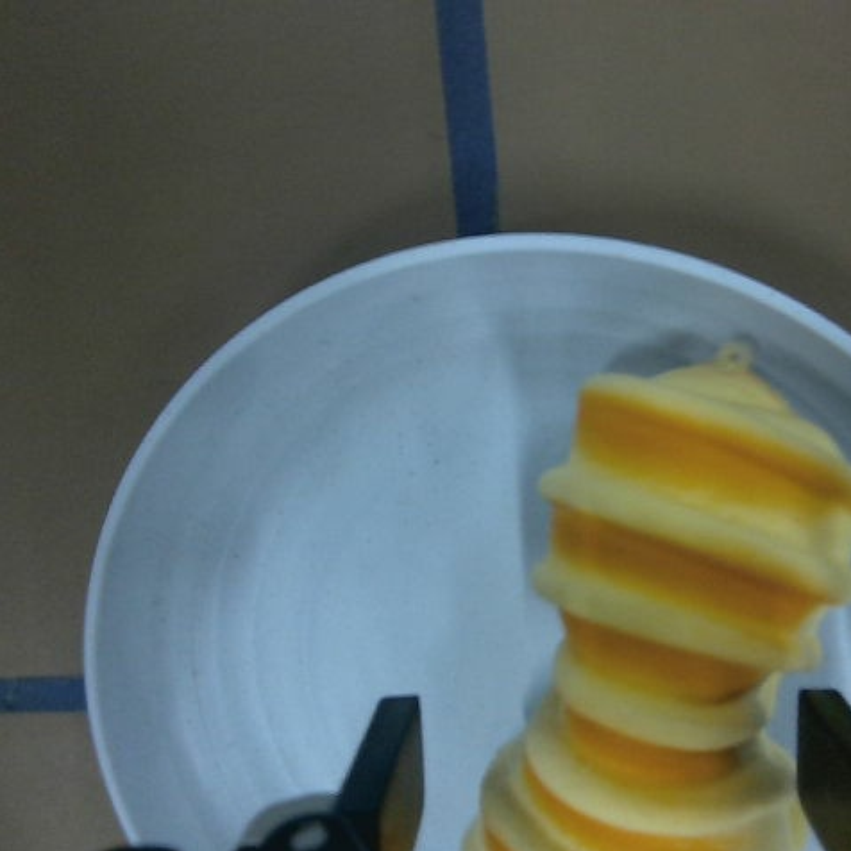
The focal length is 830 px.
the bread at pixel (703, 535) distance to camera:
0.141 metres
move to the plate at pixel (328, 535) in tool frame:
Left: 0.063 metres, then up: 0.028 metres, then forward: 0.039 metres
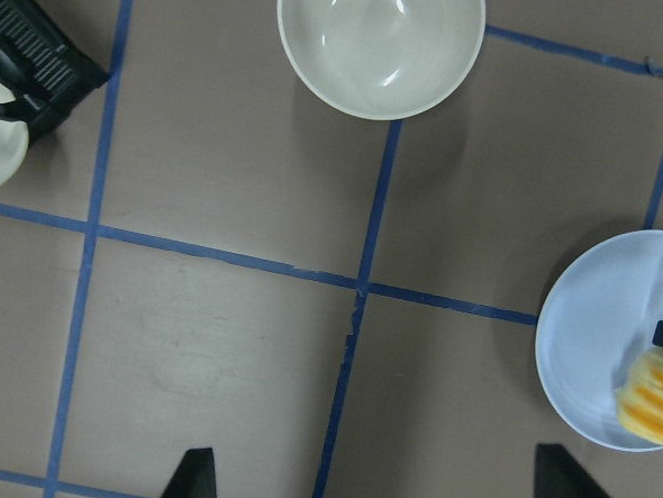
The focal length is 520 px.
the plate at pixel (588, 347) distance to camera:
0.480 metres
